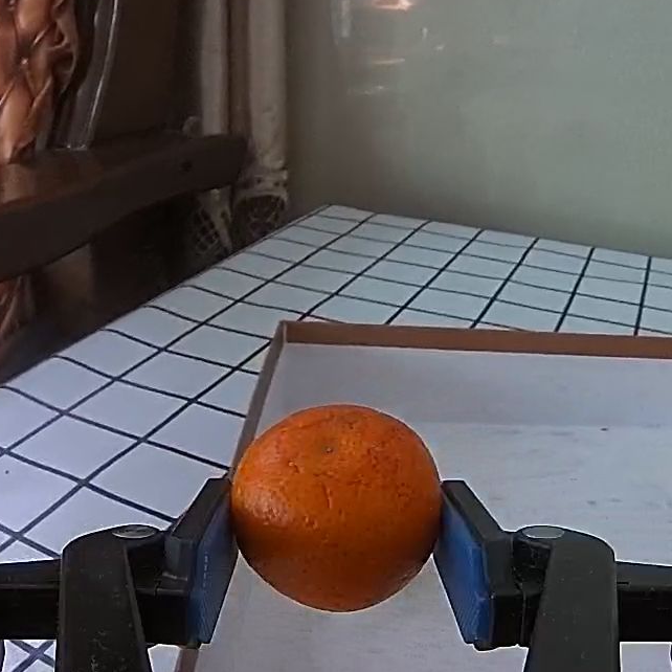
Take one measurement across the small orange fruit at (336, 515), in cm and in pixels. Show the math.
Actual span ≈ 3.7 cm
Edge pixels: (336, 405), (336, 610)
Span in the image = 610 - 405 = 205 px
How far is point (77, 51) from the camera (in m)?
0.572
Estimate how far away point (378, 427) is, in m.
0.139
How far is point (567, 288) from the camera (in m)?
0.524
